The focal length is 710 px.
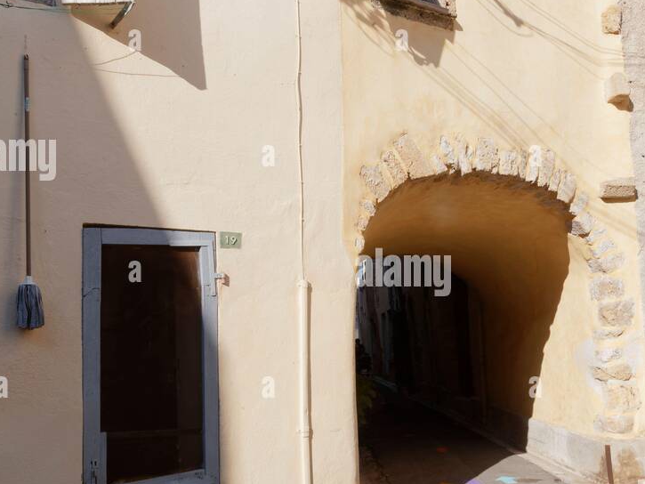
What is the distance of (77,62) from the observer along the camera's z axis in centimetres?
493

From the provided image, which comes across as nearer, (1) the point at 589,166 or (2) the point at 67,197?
(2) the point at 67,197

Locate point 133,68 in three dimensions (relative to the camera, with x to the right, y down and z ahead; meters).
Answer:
(-1.26, -1.16, 5.13)

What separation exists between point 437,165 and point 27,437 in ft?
13.5

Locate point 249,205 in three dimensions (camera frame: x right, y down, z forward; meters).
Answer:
(-0.53, -0.26, 5.46)

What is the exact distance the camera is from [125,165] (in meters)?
4.99

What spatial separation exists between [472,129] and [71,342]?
4.20 metres

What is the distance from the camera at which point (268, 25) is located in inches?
231

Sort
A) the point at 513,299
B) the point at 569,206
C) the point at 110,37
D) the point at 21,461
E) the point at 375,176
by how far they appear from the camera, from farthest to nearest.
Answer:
1. the point at 513,299
2. the point at 569,206
3. the point at 375,176
4. the point at 110,37
5. the point at 21,461

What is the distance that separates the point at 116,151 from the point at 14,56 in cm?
78

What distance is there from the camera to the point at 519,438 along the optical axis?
9.62 metres

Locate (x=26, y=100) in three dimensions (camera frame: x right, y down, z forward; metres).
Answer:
(-1.78, -0.84, 4.68)

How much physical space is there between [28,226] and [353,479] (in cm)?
299

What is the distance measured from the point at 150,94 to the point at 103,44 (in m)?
0.41

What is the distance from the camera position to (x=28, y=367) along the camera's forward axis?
443cm

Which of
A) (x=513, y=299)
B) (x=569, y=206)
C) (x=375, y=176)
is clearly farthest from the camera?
(x=513, y=299)

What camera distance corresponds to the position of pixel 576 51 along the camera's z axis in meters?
7.92

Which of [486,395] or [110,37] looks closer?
[110,37]

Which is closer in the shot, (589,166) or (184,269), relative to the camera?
(184,269)

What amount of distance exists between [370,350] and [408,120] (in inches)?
514

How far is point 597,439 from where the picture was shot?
7.60m

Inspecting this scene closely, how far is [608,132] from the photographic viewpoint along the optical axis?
26.1ft

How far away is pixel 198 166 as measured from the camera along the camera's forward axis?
527 centimetres
